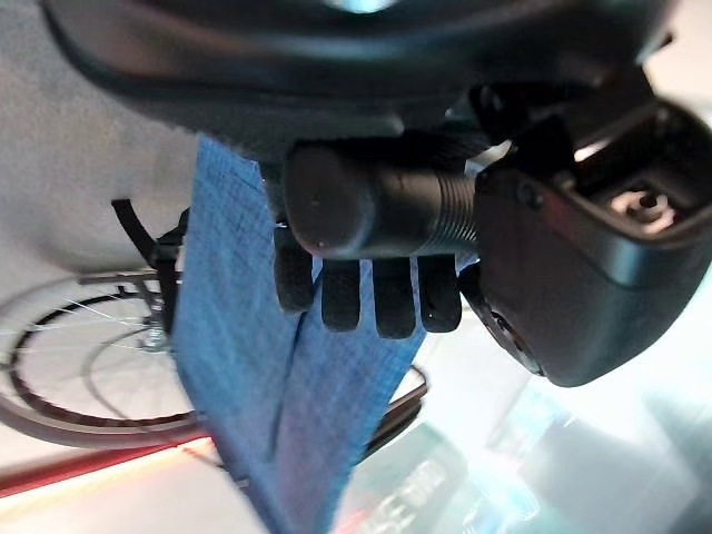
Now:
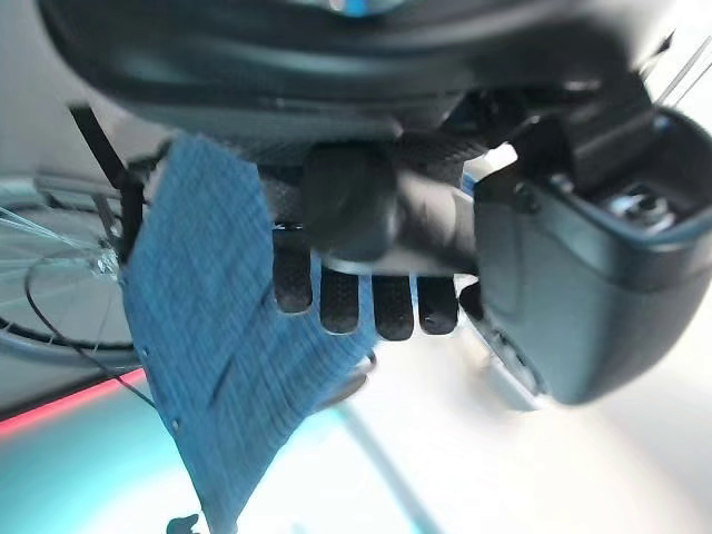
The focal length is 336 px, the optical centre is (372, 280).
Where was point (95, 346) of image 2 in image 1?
[158, 420]
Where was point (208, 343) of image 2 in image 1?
[257, 393]
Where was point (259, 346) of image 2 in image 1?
[303, 383]
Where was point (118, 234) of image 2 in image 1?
[159, 308]
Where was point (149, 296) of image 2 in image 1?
[197, 361]
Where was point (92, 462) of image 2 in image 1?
out of view
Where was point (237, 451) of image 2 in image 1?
[305, 498]
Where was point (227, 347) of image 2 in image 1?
[274, 393]
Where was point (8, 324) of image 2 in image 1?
[76, 416]
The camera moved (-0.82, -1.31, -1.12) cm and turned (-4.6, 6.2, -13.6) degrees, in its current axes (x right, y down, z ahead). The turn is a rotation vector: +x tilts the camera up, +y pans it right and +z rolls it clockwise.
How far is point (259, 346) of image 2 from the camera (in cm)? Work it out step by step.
Match in image 1: (303, 383)
Lens distortion: small
Corrected for the turn = (303, 383) rotated by (4.6, -6.2, 13.6) degrees = (246, 334)
Shift in x = 246 − 259 = -13 px
Pixels from centre = 246 − 372 = -126 px
Depth = (focal length × move right − pixels from centre × move ahead) / shift = (336 × (-0.82) − (-126) × (-1.12)) / (-13) = (-275.52 − 141.12) / (-13) = -416.64 / (-13) = 32.0 cm
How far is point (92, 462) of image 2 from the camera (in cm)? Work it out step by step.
Match in image 1: out of view, so can't triangulate
Estimated depth ≈ 94.3 cm
